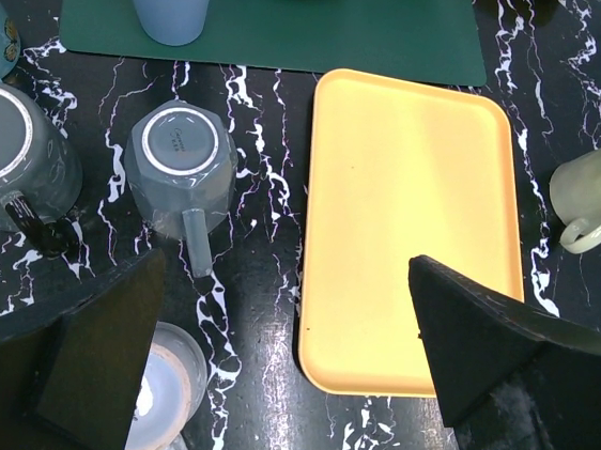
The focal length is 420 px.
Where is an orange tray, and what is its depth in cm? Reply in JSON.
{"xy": [411, 216], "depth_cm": 40.9}
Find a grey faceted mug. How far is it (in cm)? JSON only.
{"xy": [179, 157], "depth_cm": 26.0}
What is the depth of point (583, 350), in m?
0.066
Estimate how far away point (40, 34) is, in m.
0.375
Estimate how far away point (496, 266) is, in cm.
41.6
